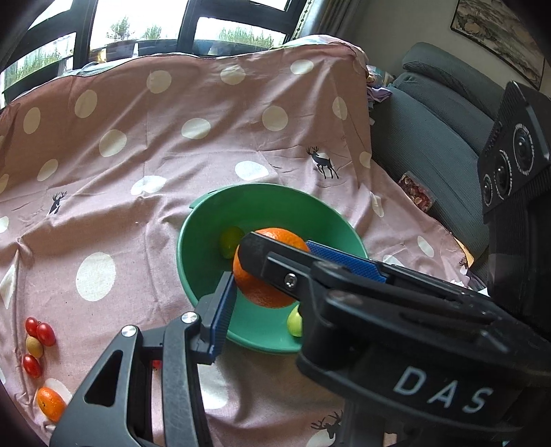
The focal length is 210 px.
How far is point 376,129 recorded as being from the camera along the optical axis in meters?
0.611

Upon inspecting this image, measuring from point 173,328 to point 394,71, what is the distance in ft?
4.238

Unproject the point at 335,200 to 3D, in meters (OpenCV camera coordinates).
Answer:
(0.127, -0.052, 0.439)

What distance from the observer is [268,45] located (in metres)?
1.023

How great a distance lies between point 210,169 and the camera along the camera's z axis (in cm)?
38.2

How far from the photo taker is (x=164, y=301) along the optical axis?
19.0cm

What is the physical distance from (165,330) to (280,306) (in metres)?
0.062

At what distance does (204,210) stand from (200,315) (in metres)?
0.162

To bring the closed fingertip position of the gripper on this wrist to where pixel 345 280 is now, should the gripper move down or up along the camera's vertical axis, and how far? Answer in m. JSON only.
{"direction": "up", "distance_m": 0.020}

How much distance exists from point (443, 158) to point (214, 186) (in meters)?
0.674

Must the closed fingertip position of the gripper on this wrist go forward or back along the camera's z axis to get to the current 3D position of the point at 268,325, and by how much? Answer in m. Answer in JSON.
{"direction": "forward", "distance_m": 0.091}

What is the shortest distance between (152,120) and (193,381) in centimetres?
50.6

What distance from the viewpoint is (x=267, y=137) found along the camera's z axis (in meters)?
0.487

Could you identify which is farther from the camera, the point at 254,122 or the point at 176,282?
the point at 254,122

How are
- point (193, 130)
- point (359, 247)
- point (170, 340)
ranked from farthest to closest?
point (193, 130), point (359, 247), point (170, 340)

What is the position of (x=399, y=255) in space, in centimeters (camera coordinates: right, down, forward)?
(26.1, 6.5, 38.9)

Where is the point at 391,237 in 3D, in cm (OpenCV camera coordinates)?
(26.0, 2.7, 42.6)

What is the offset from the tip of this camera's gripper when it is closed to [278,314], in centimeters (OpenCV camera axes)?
(0.3, 7.1, 10.4)

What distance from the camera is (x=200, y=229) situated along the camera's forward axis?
223mm

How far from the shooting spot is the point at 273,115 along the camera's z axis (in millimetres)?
488

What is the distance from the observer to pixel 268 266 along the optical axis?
80 mm

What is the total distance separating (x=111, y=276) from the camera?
201mm

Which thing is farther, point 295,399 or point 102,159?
point 102,159

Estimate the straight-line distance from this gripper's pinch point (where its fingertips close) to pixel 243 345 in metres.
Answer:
0.058

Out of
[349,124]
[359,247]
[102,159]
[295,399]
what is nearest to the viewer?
[295,399]

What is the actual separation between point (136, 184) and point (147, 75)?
0.311 m

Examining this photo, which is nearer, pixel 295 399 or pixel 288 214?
pixel 295 399
